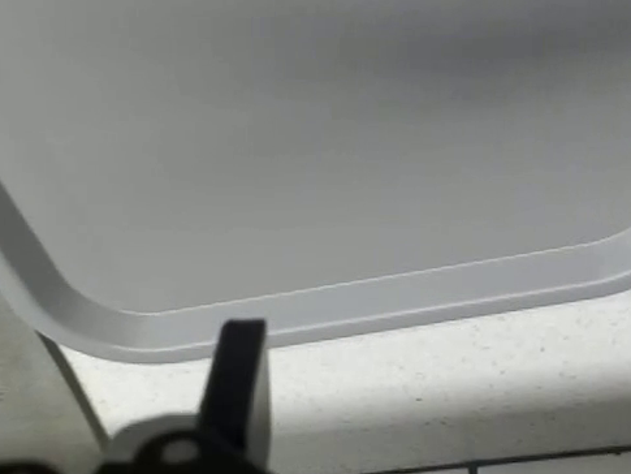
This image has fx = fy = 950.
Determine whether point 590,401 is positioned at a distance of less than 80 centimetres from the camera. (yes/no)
Yes.
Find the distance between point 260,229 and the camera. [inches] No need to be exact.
~16 inches.
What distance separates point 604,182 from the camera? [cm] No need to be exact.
~39 centimetres.
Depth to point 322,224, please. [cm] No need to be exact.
~40 centimetres.
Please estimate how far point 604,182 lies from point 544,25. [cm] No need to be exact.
~8 centimetres.
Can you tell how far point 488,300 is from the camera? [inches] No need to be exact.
~16 inches.
